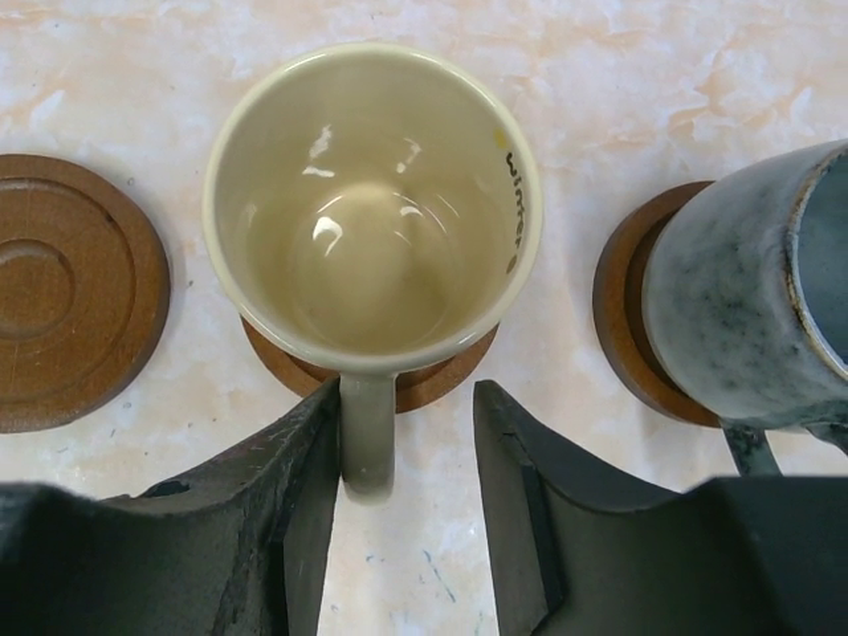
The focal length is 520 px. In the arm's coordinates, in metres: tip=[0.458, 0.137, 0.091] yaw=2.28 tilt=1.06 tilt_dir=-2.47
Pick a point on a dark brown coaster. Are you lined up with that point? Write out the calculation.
Dark brown coaster: at (425, 384)
Spot straight below the gripper: (402, 400)
Error right in the picture ≈ 0.009 m
Error up in the picture ≈ 0.006 m
Picture right, in the arm's axes = (cos(yaw), sin(yaw)) = (cos(2.28), sin(2.28)) = (-0.651, 0.759)
Picture up, in the arm's axes = (-sin(yaw), cos(yaw)) = (-0.759, -0.651)
Move = error right · picture right + error up · picture up = 0.009 · (-0.651, 0.759) + 0.006 · (-0.759, -0.651) = (-0.010, 0.003) m
Target = tip + move = (0.458, 0.137) + (-0.010, 0.003) = (0.448, 0.140) m
Distance to move = √((-0.010)² + 0.003²) = 0.010 m
Lined up (within 0.02 m)? 0.010 < 0.02, so yes
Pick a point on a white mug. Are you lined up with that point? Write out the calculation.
White mug: at (372, 191)
Spot straight below the gripper: (402, 400)
Error right in the picture ≈ -0.012 m
Error up in the picture ≈ 0.066 m
Picture right, in the arm's axes = (cos(yaw), sin(yaw)) = (cos(2.28), sin(2.28)) = (-0.651, 0.759)
Picture up, in the arm's axes = (-sin(yaw), cos(yaw)) = (-0.759, -0.651)
Move = error right · picture right + error up · picture up = -0.012 · (-0.651, 0.759) + 0.066 · (-0.759, -0.651) = (-0.042, -0.052) m
Target = tip + move = (0.458, 0.137) + (-0.042, -0.052) = (0.416, 0.085) m
Distance to move = √((-0.042)² + (-0.052)²) = 0.067 m
Lined up (within 0.02 m)? 0.067 ≥ 0.02, so no
